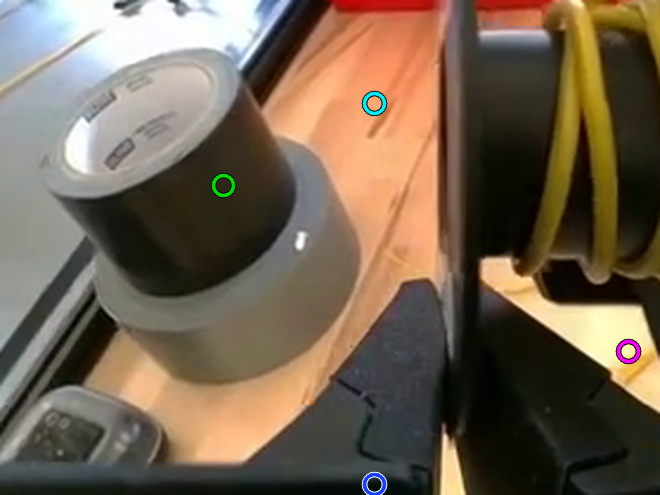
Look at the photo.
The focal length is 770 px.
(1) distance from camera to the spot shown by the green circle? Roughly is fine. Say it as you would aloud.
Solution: Three hundred fifty-four millimetres
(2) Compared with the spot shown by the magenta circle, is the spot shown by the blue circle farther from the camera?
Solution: No
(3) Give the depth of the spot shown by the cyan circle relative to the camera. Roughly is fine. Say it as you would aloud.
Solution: Five hundred twenty-one millimetres
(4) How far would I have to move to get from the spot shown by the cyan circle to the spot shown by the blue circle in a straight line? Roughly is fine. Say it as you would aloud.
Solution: Four hundred ninety-seven millimetres
